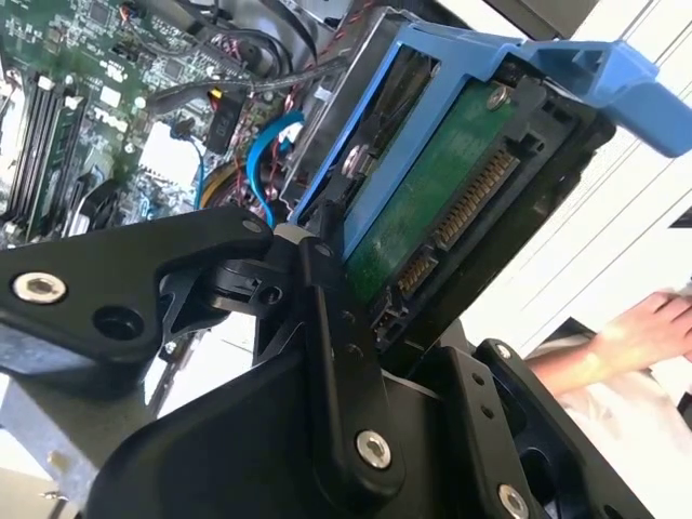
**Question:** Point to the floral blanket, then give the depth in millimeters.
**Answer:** not in view

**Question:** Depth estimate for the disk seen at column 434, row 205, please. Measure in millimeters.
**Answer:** 103mm

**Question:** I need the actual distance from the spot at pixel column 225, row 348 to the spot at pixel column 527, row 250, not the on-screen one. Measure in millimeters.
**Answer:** 311mm

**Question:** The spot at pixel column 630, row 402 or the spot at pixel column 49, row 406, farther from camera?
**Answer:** the spot at pixel column 630, row 402

